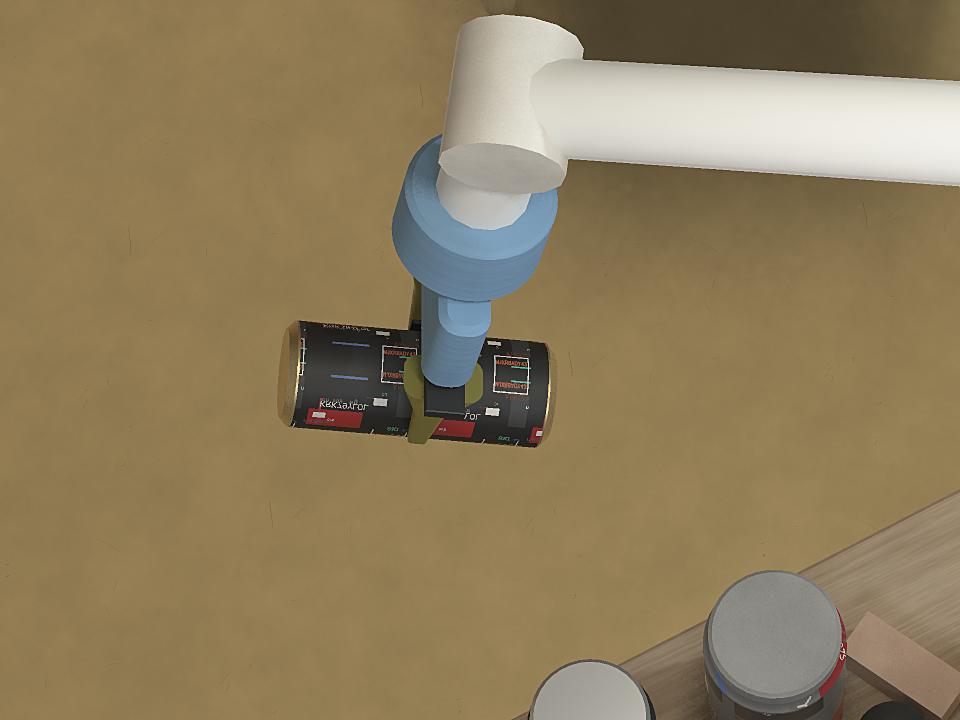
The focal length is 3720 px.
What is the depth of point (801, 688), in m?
1.84
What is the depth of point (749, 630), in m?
1.85
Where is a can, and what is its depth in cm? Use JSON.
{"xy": [376, 397], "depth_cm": 182.8}
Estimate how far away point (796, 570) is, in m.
2.96
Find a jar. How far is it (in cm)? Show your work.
Location: (775, 651)
Endpoints: (703, 645), (846, 645)
Size in the image = 846 - 703 = 143 px
Actual size ~ 7.1 cm
Depth = focal length * actual size / size in the image = 3720 * 7.1 / 143 = 184.7 cm
